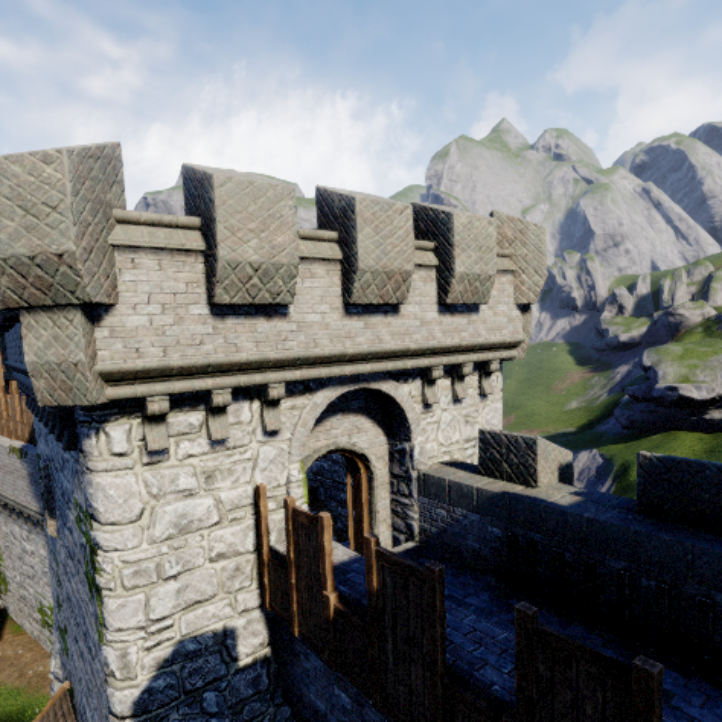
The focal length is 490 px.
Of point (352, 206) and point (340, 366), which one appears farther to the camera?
point (340, 366)

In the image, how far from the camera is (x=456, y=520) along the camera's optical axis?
991 centimetres

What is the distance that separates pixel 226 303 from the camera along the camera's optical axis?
7213 millimetres

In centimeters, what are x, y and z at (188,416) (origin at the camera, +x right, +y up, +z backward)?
(-278, -89, -758)

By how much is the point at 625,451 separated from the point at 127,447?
1853 inches

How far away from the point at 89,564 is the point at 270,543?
298 cm

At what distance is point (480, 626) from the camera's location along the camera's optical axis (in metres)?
5.99

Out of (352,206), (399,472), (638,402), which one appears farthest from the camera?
(638,402)

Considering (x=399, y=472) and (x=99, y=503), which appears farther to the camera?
(x=399, y=472)

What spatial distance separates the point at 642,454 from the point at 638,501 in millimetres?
759

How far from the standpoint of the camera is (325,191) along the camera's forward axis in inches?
358

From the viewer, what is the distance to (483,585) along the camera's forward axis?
8980 mm

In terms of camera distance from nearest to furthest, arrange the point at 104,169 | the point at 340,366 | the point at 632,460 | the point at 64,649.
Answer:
the point at 104,169
the point at 340,366
the point at 64,649
the point at 632,460

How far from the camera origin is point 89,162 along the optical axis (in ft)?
19.7

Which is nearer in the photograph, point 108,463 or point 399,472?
point 108,463

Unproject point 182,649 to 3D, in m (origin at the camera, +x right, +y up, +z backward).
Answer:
(-2.92, -4.69, -7.51)

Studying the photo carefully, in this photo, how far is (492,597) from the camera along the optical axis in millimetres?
8576

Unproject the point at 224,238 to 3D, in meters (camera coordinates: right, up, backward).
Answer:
(-1.96, 1.74, -6.91)

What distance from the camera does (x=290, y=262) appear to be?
761 centimetres

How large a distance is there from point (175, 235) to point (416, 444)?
6.49m

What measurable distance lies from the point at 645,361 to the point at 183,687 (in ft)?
161

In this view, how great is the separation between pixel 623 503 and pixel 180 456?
24.0 feet

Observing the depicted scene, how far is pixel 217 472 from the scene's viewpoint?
788cm
